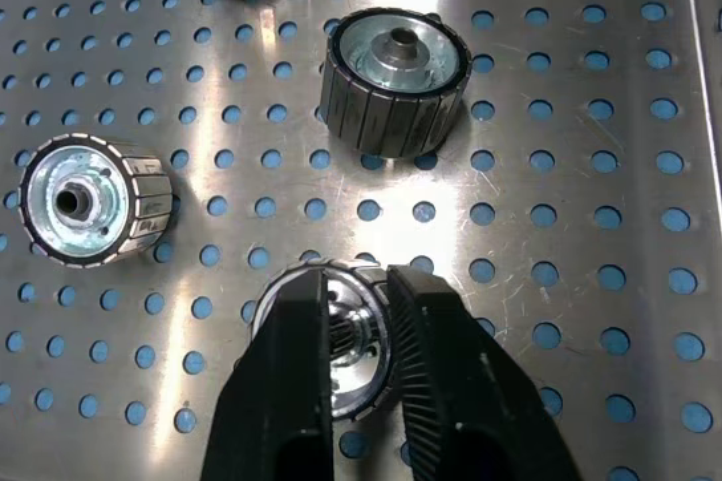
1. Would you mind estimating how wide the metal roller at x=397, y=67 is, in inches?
It's about 1.3 inches across.
